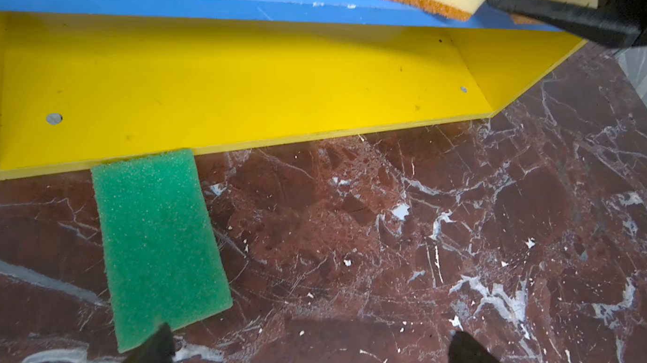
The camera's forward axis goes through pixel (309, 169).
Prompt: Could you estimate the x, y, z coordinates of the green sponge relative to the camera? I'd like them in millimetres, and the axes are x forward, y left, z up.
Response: (206, 94, -64)

